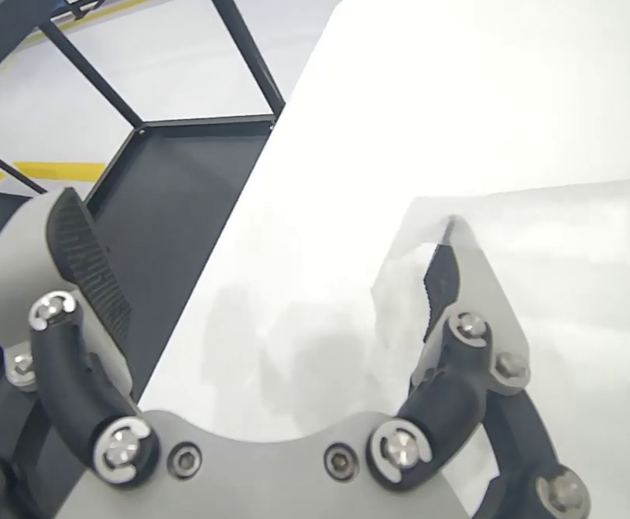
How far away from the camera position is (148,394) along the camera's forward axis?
202 millimetres

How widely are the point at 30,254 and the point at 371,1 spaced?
339 millimetres

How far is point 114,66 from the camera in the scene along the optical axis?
1806 mm

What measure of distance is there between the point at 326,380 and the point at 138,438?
0.120m

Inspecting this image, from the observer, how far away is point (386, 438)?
2.66 inches

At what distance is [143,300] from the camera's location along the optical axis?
0.525m

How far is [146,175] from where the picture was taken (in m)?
0.651

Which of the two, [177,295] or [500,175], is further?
[177,295]

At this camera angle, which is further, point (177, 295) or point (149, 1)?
point (149, 1)

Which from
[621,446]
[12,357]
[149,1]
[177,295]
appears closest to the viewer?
[12,357]

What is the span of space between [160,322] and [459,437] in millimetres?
489

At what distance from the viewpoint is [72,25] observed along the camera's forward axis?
8.143 feet

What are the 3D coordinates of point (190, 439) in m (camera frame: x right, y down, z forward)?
(-0.022, 0.031, 0.066)

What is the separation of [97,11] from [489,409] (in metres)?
3.567

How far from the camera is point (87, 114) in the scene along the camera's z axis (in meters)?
1.634

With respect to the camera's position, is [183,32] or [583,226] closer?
[583,226]

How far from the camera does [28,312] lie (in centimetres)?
8.1

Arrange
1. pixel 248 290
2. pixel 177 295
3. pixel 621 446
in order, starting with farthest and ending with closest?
pixel 177 295, pixel 248 290, pixel 621 446

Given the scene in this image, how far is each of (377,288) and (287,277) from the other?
48mm

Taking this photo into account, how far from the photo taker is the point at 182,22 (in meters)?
1.803

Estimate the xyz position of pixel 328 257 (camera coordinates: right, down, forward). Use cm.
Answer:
(0.7, -0.1, 20.4)

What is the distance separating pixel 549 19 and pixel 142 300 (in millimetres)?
543

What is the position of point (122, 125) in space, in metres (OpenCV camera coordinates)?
(-0.838, -0.579, 1.460)
